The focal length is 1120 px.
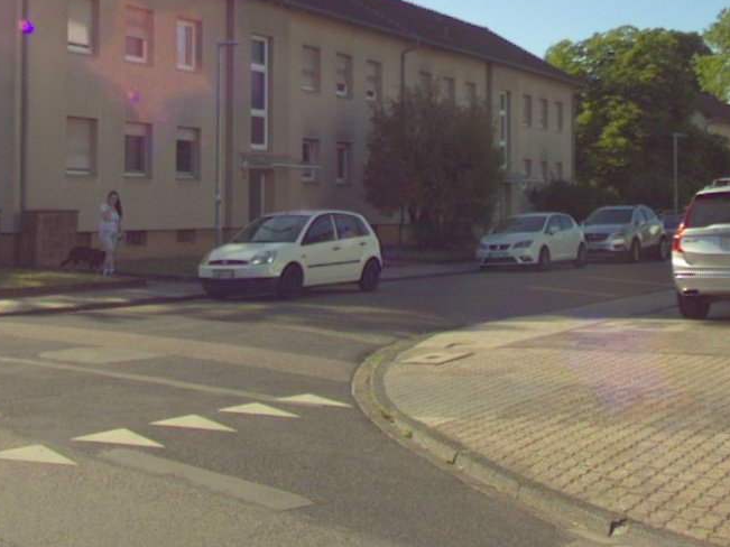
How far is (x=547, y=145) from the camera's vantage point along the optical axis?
5195cm

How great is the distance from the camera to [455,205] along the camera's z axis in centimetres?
3142

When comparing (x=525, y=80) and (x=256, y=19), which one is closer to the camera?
(x=256, y=19)

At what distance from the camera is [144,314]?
16.2m

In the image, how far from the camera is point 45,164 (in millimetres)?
24147

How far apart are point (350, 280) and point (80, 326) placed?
6.59 m

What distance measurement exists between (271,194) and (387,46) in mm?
9036

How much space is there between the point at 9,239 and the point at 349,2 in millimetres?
20065

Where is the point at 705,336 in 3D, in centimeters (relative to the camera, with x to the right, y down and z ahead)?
(376, 66, 1317)

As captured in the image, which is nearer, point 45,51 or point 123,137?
point 45,51

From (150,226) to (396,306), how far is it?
1141 centimetres

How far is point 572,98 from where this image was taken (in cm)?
5466

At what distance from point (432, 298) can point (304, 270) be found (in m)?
2.35

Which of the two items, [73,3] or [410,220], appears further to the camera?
[410,220]

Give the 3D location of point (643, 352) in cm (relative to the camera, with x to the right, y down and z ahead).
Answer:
(279, 75, 1191)

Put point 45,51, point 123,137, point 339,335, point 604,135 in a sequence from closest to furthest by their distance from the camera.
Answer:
point 339,335 → point 45,51 → point 123,137 → point 604,135

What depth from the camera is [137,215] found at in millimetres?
27000

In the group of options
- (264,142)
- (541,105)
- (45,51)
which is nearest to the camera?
(45,51)

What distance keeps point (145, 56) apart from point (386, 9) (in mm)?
18921

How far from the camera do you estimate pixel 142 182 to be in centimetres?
2712

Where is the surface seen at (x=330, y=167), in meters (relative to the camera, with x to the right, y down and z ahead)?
(-1.12, -3.24, 35.10)

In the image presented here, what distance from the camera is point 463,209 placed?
3166cm

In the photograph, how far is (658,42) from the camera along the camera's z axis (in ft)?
204
